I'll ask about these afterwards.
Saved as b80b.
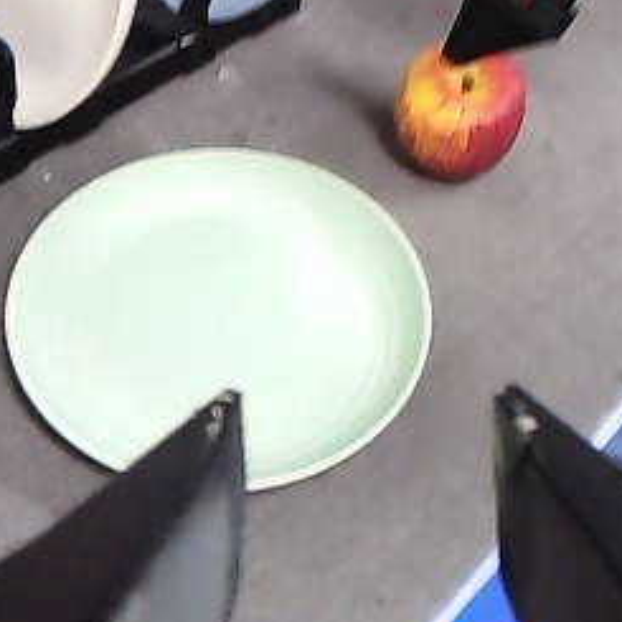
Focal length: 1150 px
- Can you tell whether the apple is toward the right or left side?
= right
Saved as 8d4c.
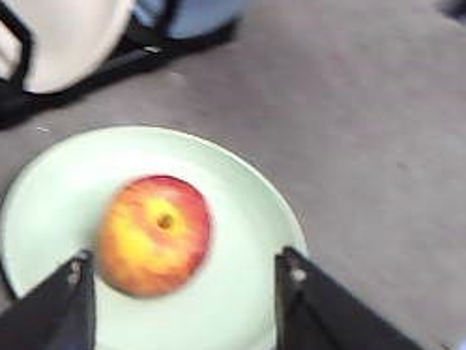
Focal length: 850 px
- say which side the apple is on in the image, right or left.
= left
